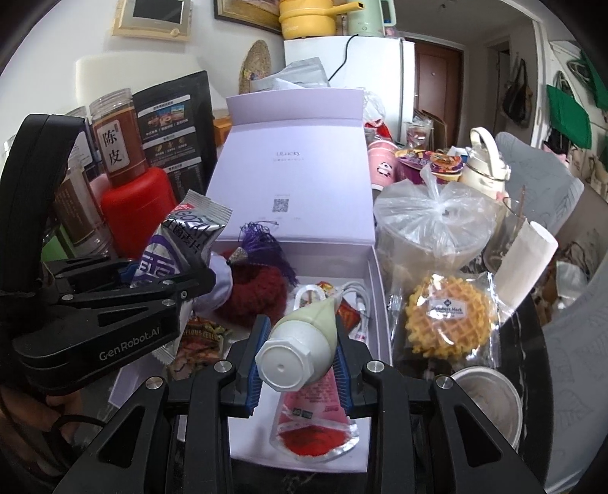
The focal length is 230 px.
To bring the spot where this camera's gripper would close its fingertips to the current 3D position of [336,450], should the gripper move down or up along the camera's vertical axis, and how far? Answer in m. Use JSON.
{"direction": "down", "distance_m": 0.117}

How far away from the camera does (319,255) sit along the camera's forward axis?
271 millimetres

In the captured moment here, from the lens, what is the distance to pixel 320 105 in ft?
1.03

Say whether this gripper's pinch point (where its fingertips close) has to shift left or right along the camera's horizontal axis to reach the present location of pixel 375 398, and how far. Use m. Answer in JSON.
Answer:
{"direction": "right", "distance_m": 0.024}

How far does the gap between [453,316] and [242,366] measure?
19.7 cm

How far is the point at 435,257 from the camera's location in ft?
0.67

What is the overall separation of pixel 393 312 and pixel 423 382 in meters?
0.17

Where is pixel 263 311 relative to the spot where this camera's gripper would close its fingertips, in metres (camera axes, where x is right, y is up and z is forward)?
(-0.037, -0.015, 0.098)

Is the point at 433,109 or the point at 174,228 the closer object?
the point at 174,228

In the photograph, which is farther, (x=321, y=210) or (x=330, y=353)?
(x=321, y=210)

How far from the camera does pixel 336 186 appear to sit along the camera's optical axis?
28.1cm

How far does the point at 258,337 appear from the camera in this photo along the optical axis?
9.8cm

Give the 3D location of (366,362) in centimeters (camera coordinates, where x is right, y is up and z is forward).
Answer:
(2.5, -3.8, 7.9)

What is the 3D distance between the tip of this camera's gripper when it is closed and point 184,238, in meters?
0.10

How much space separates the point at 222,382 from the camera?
0.229ft

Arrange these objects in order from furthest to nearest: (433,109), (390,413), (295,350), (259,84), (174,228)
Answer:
(433,109) > (259,84) > (174,228) > (295,350) > (390,413)

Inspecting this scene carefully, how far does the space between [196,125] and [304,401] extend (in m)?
0.36

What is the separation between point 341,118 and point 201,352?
376mm

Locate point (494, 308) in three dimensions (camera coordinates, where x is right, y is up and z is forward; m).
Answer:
(0.205, -0.051, 0.178)

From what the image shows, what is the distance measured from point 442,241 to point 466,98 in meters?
3.63

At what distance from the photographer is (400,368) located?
0.20 metres

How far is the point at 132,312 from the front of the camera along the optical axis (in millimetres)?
82

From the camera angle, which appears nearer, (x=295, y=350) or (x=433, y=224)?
(x=295, y=350)

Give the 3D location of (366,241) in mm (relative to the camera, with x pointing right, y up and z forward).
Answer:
(75, 20, 254)

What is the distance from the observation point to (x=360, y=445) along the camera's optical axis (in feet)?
0.47

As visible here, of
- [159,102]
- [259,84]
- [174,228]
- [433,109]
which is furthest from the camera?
[433,109]

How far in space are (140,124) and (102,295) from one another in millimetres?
307
